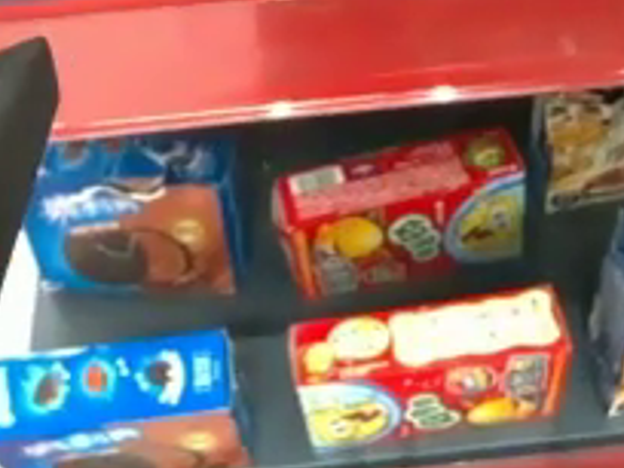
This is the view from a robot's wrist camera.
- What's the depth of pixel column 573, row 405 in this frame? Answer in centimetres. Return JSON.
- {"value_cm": 60.2}
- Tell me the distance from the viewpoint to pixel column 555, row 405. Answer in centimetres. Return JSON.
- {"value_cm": 59.0}
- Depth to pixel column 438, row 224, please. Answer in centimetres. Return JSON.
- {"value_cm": 60.4}
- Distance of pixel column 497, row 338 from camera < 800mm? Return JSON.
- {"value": true}
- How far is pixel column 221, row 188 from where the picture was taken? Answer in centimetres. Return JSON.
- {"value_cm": 59.0}
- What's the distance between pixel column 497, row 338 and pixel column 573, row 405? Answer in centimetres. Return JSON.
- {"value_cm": 9.7}
